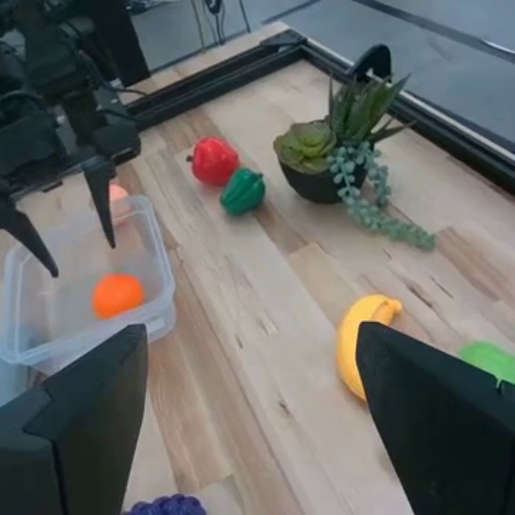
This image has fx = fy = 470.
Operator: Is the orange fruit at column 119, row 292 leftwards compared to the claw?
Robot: yes
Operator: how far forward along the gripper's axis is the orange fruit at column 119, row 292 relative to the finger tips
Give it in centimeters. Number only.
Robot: 32
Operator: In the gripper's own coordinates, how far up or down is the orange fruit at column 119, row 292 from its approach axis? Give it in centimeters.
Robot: 14 down
